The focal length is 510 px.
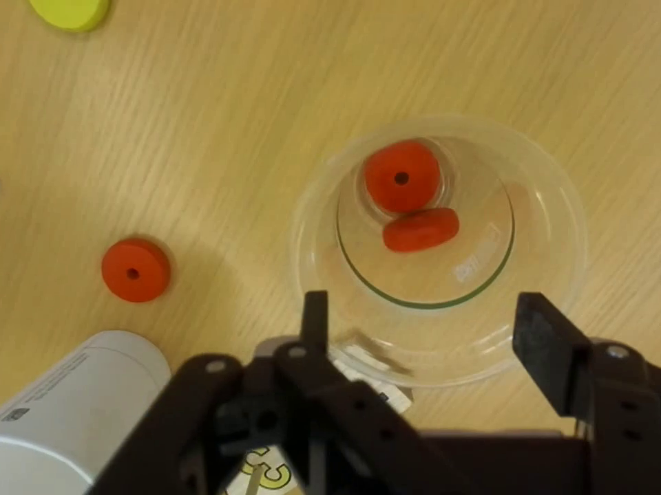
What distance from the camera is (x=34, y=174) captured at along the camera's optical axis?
0.274 m

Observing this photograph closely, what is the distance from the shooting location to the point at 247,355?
309 mm

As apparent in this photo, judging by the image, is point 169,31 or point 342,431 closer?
point 342,431

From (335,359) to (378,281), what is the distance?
53 mm

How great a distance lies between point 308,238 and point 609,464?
0.212 metres

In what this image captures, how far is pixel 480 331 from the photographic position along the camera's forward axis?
0.294 metres

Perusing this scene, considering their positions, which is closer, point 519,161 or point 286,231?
point 519,161

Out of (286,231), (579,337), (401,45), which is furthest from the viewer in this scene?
(286,231)

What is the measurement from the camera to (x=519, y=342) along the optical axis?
0.162 meters

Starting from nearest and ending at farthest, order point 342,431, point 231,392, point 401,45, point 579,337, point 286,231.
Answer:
point 342,431
point 231,392
point 579,337
point 401,45
point 286,231

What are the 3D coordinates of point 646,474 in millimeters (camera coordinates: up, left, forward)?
(-34, -47, 75)

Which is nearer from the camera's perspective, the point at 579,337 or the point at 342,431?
the point at 342,431

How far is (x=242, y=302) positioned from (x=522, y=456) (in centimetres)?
22.3

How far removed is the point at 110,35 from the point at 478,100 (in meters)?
0.182

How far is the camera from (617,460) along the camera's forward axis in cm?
7.8

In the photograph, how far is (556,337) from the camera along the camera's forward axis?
0.134 meters

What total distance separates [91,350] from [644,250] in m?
0.307

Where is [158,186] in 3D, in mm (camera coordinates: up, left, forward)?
(33, 93, 273)

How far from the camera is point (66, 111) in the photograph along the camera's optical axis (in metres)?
0.261

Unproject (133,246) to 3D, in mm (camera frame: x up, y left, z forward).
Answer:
(1, 107, 275)

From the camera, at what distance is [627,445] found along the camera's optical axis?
0.083 metres

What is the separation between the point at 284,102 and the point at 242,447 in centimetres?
18.2

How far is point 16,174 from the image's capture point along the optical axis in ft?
0.902
